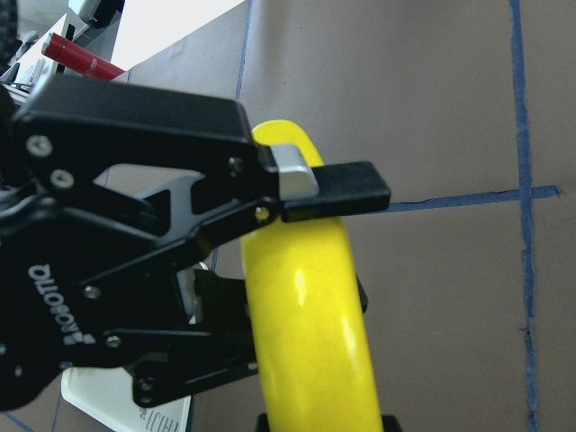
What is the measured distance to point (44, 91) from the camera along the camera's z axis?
10.8 centimetres

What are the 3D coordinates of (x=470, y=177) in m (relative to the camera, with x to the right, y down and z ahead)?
(0.168, -0.034, 0.385)

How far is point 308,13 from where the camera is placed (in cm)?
59.8

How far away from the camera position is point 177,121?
11.6 centimetres

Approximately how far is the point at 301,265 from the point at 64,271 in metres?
0.073

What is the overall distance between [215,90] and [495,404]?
0.598m

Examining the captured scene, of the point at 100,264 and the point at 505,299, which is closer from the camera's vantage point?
the point at 100,264

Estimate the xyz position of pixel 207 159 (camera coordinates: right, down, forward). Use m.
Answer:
(-0.024, -0.016, 0.120)

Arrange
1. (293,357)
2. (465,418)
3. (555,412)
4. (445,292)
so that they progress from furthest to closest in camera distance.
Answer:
(445,292), (465,418), (555,412), (293,357)

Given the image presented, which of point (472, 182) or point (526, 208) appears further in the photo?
point (472, 182)

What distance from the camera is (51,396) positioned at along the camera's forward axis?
2.657ft

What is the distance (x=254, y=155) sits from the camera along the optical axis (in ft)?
0.404

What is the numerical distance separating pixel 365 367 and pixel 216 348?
65 mm

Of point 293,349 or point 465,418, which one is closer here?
point 293,349

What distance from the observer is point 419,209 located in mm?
410

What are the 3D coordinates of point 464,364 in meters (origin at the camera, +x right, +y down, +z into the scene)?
(0.147, 0.126, 0.349)

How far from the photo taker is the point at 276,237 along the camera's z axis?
14.1 cm

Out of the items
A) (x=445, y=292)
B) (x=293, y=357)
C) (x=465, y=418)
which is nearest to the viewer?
(x=293, y=357)

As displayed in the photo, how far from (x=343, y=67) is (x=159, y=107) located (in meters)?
0.449

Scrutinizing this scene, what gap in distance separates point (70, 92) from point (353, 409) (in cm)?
12.0

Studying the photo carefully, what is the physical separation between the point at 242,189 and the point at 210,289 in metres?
0.065

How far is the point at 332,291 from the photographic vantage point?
13.3 centimetres

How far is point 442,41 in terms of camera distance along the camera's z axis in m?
0.441
